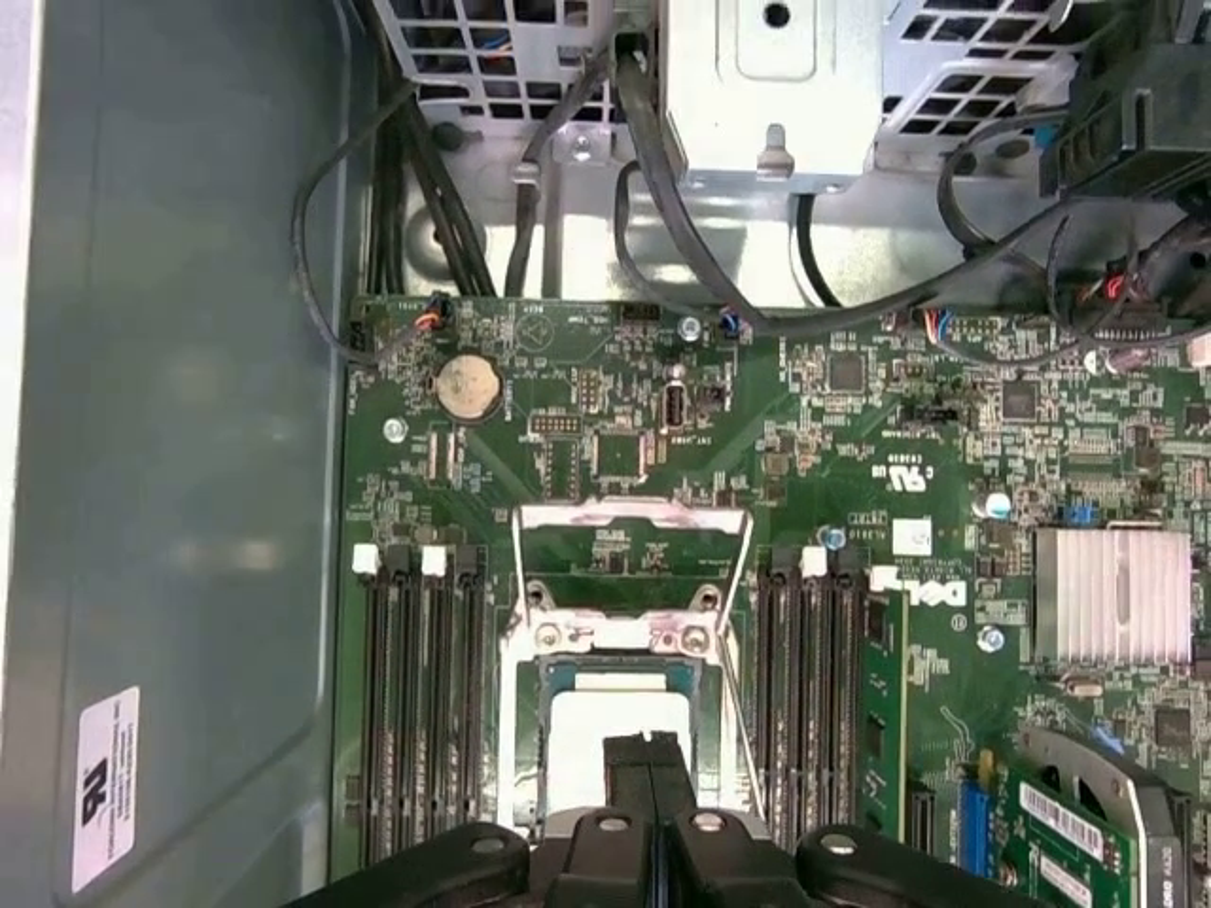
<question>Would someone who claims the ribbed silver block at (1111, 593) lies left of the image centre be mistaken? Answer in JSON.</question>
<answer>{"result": "yes"}</answer>
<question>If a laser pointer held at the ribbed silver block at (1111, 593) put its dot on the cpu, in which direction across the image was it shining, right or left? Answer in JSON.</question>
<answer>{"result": "left"}</answer>
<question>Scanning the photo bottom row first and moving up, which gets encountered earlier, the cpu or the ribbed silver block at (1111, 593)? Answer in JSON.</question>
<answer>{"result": "the cpu"}</answer>
